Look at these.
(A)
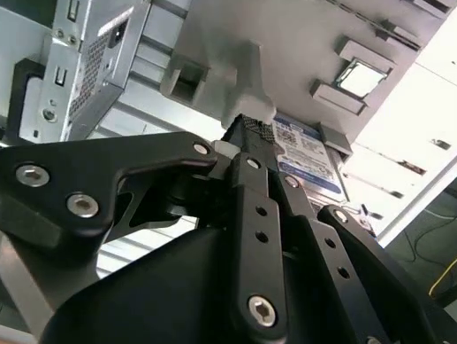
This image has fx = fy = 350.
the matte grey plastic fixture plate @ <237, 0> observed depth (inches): 12.4
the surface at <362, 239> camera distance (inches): 4.3
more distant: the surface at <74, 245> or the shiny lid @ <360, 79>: shiny lid @ <360, 79>
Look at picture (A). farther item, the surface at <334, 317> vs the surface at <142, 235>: surface at <142, 235>
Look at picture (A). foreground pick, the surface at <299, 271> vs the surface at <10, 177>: surface at <10, 177>
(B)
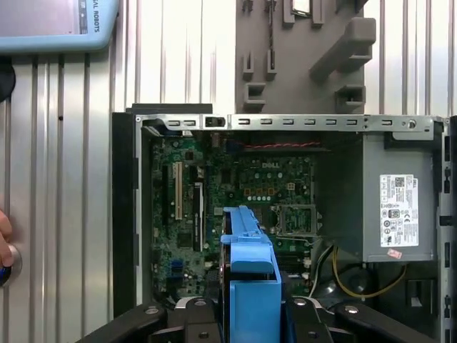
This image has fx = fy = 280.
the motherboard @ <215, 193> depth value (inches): 17.1
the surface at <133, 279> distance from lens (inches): 10.8
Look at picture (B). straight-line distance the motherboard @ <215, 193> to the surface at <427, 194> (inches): 10.6
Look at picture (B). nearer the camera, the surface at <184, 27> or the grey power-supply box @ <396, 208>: grey power-supply box @ <396, 208>
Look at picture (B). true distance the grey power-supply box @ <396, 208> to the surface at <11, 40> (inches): 22.2
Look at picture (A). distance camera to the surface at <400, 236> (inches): 62.3
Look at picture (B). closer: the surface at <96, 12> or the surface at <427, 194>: surface at <427, 194>
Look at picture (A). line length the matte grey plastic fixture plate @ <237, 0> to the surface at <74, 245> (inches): 11.9
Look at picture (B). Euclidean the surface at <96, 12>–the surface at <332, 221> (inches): 17.6
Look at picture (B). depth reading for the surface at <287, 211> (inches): 17.3
